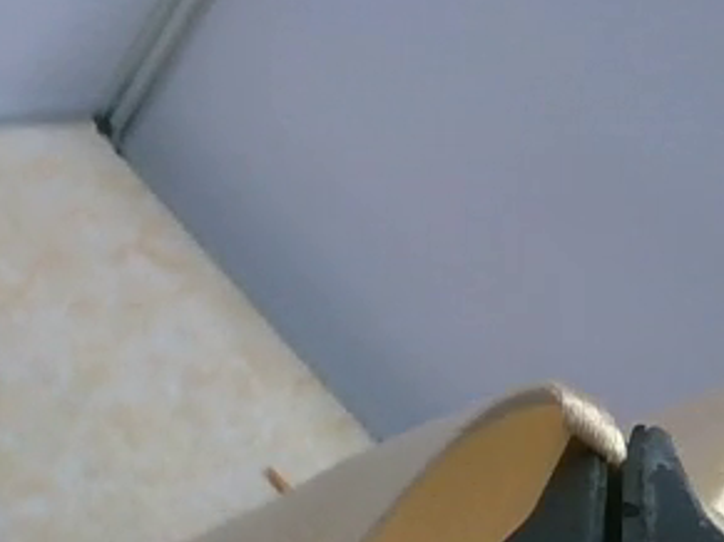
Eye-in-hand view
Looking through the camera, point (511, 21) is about 0.918 m away.
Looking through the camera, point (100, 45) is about 1.093 m away.
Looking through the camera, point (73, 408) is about 0.838 m away.
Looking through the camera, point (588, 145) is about 0.893 m away.
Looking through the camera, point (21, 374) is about 0.838 m away.
